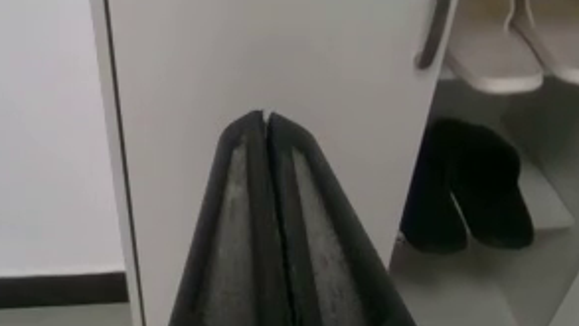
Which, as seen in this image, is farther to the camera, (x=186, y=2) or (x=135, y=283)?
(x=135, y=283)

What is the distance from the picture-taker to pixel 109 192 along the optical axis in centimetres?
86.2

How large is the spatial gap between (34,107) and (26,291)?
33.3 centimetres

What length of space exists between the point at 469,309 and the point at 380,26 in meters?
0.569

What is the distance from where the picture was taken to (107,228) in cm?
89.5

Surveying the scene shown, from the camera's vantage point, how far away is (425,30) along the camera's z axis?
1.518 feet

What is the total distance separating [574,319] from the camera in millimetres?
751

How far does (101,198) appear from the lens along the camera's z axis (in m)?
0.858

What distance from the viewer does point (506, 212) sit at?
0.742 meters

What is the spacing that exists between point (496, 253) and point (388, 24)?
22.06 inches

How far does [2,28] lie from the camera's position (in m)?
0.691

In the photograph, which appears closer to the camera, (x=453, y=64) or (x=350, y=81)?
(x=350, y=81)

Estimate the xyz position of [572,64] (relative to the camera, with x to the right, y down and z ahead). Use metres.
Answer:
(0.237, -0.085, 0.581)

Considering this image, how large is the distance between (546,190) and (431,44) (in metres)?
0.403

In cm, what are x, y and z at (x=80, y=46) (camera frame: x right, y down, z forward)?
(-24.3, -13.5, 71.6)

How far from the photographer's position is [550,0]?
64.2cm

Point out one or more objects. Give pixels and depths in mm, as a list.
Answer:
- silver metal handle (435, 6): 447 mm

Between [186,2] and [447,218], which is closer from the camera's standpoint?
[186,2]
